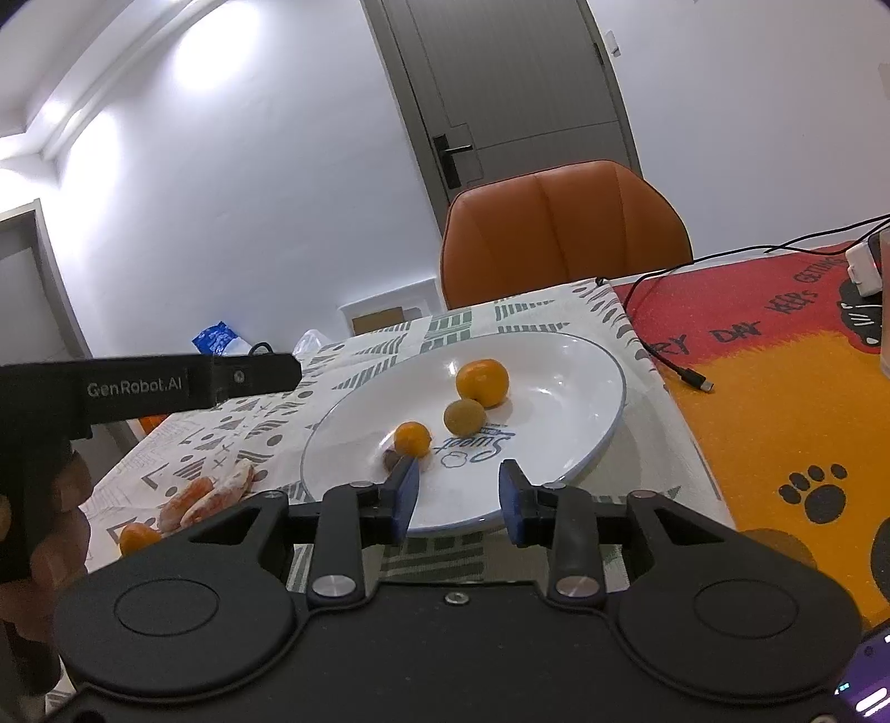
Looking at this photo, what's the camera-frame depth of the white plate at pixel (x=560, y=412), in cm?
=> 26 cm
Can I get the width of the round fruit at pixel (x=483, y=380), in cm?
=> 4 cm
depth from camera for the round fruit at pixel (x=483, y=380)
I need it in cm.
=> 29 cm
